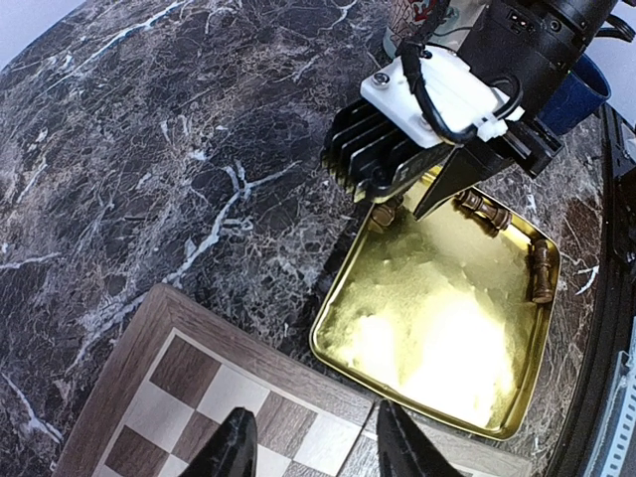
Input: How far does the surface at (328,122) lie from the point of view of this shot in meters? Reply in plain English.
Output: From the lens, the surface at (328,122) is about 0.274 meters away.
Input: Can you tell how far the surface at (534,24) is from the camera in meters? Reply in plain English.
Output: The picture puts the surface at (534,24) at a depth of 0.113 meters.
Input: Give me the depth of the surface at (198,150). Give it in meters. Reply in plain English.
Output: Relative to the camera, the surface at (198,150) sits at a depth of 0.249 meters.
Input: Camera distance of the surface at (246,439) in meters? Reply in plain English.
Output: In camera coordinates, the surface at (246,439) has a depth of 0.085 meters.
Input: Could you work out the distance between the surface at (485,390) and the surface at (358,18) in meters? Reply in plain English.
Output: The straight-line distance between the surface at (485,390) and the surface at (358,18) is 0.395 meters.
Input: Would you say the surface at (358,18) is behind the surface at (485,390), depth-wise, from the camera's view? Yes or no?
Output: Yes
Input: how about the surface at (210,201), is it farther than 0.1 meters from the camera
Yes or no?
Output: Yes
Input: What is the true 3D distance from the surface at (534,24) to the surface at (328,122) in meters? Reply in plain English.
Output: In the real scene, the surface at (534,24) and the surface at (328,122) are separated by 0.184 meters, point to point.
